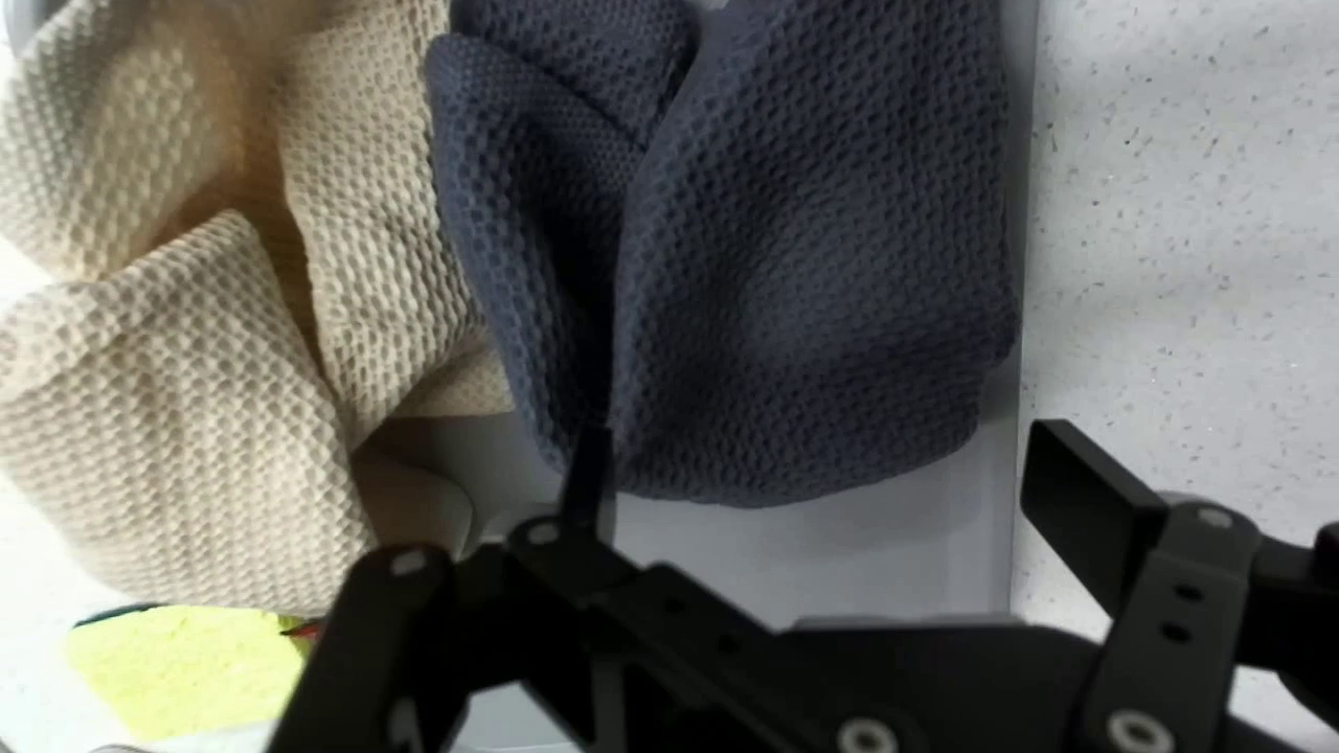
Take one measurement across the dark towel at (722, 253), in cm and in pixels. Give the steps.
True span ~ 15.3 cm
Edges: (457, 253), (1005, 253)
Span in pixels = 1005 - 457 = 548 px
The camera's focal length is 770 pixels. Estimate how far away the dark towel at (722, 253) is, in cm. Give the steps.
Depth = focal length * true span / span in pixels = 770 * 15.3 / 548 = 21.5 cm
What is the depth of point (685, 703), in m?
0.082
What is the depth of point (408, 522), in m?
0.281
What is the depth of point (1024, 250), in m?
0.260
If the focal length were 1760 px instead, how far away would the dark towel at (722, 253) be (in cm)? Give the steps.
Depth = focal length * true span / span in pixels = 1760 * 15.3 / 548 = 49.1 cm
